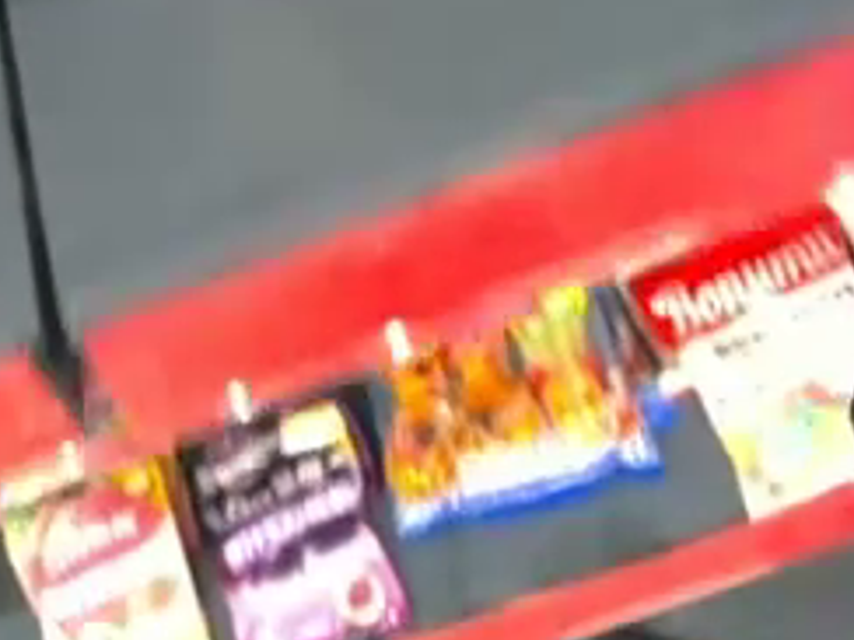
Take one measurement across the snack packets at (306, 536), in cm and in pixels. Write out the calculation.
Actual size ≈ 9.8 cm
Edge pixels: (220, 563), (367, 518)
Apparent size = √((367 - 220)² + (563 - 518)²) = 154 px
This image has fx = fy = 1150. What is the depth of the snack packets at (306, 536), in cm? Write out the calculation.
Distance from the camera = focal length · actual size / apparent size = 1150 · 9.8 / 154 = 73.2 cm
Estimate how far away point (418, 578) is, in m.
0.695
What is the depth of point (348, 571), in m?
0.696
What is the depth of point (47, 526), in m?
0.738
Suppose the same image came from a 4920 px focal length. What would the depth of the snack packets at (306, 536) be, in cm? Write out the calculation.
Distance from the camera = focal length · actual size / apparent size = 4920 · 9.8 / 154 = 313.1 cm
